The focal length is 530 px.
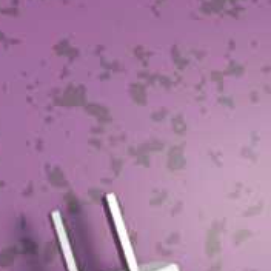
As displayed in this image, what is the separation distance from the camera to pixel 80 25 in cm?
13.6

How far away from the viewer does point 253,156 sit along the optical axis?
14.3 cm

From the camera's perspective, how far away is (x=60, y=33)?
5.27 inches

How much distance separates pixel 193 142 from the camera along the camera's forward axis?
0.138 meters

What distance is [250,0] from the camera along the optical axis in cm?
15.2
